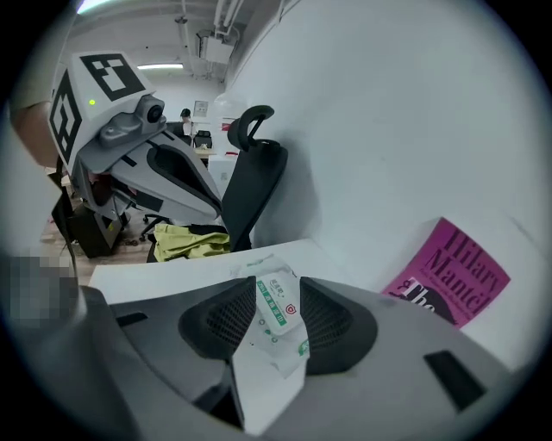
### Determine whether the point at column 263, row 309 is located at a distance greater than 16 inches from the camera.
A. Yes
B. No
B

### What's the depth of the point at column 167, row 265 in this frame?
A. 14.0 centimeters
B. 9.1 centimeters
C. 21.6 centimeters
C

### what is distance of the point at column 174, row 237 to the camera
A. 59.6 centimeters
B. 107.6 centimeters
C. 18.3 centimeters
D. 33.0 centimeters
A

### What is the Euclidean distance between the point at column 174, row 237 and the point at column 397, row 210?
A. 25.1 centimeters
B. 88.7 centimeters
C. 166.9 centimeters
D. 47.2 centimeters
B

